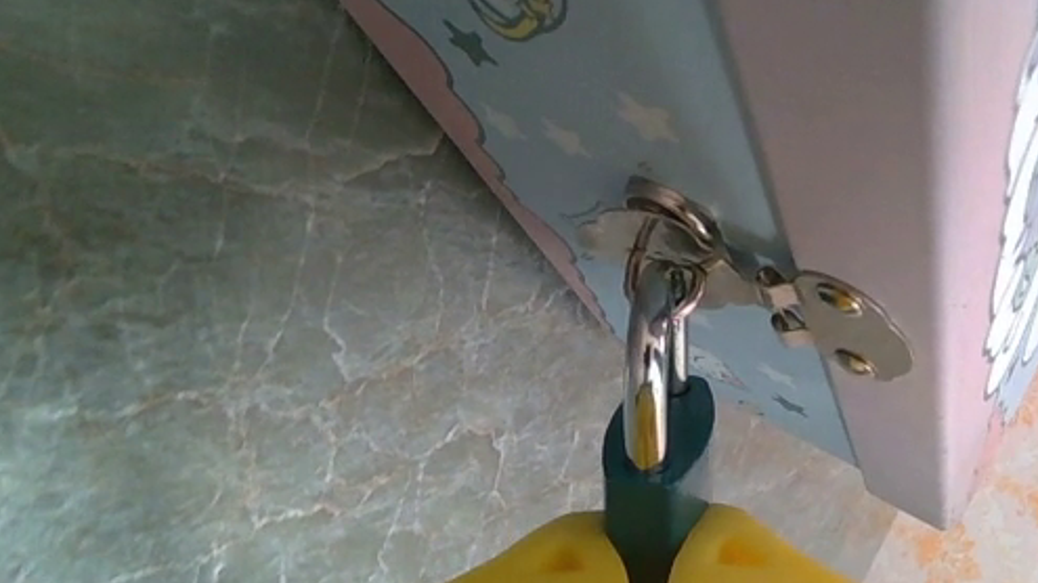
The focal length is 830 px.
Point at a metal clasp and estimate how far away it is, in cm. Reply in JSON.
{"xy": [667, 292], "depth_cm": 8.5}
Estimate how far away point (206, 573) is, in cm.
11.9
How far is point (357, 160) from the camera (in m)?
0.113
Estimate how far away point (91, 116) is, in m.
0.084
